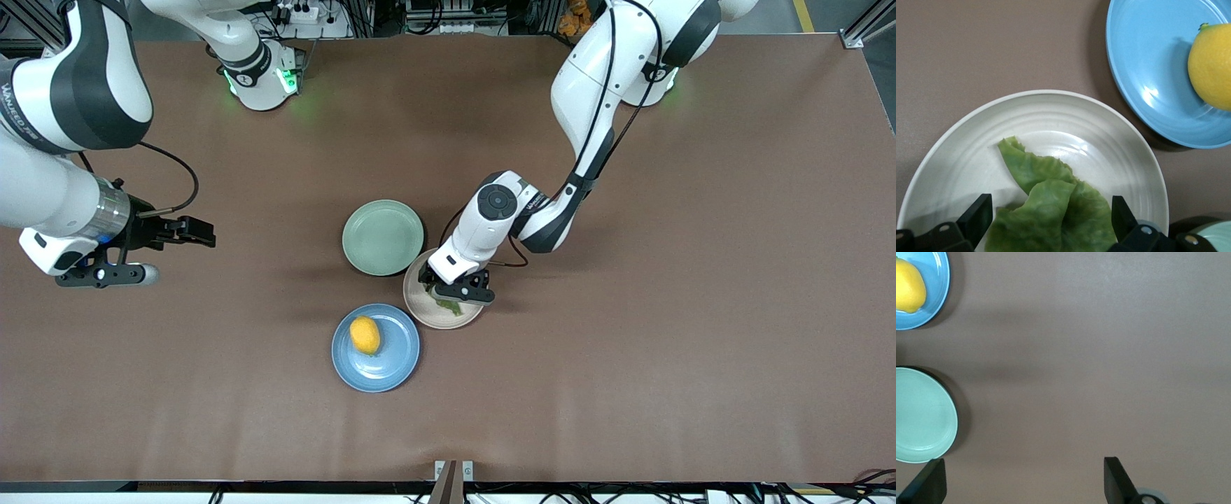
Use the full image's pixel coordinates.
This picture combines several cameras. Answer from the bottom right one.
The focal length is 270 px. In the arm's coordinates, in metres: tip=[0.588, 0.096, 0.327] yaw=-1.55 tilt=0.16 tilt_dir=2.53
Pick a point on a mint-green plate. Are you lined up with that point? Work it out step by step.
Mint-green plate: at (906, 414)
Where the gripper would land: (1052, 351)
Offset right in the picture ≈ -0.287 m
Offset up in the picture ≈ -0.123 m
Picture right, in the arm's axes = (cos(yaw), sin(yaw)) = (cos(-1.55), sin(-1.55)) = (0.021, -1.000)
Picture up, in the arm's axes = (-sin(yaw), cos(yaw)) = (1.000, 0.021)
Move = offset right * picture right + offset up * picture up = -0.287 * (0.021, -1.000) + (-0.123) * (1.000, 0.021) = (-0.129, 0.284) m
New position = tip + move = (0.588, 0.096) + (-0.129, 0.284) = (0.459, 0.380) m
Length of the move = sqrt((-0.129)^2 + 0.284^2) = 0.312 m
Lined up (within 0.02 m)? 0.312 >= 0.02, so no
